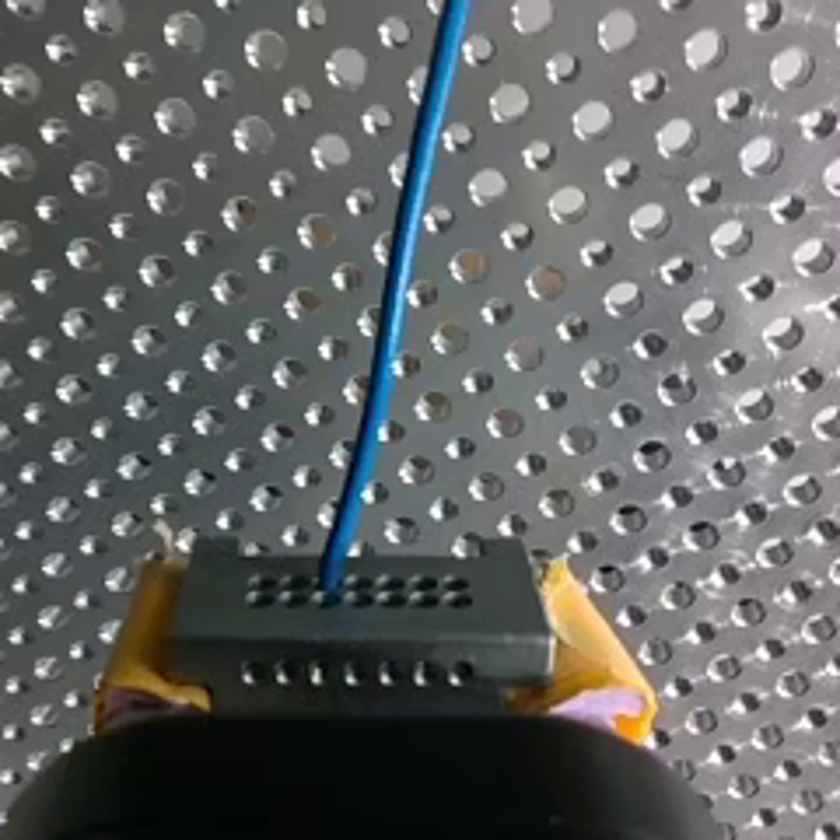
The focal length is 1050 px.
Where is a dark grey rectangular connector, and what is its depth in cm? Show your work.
Location: (428, 638)
Edges: (173, 626), (547, 626)
Size in pixels = 547 - 173 = 374 px
Actual size ≈ 4.1 cm
Depth = focal length × actual size / size in pixels = 1050 × 4.1 / 374 = 11.5 cm
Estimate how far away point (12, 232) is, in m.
0.28
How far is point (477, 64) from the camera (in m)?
0.25
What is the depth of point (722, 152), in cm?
24.9
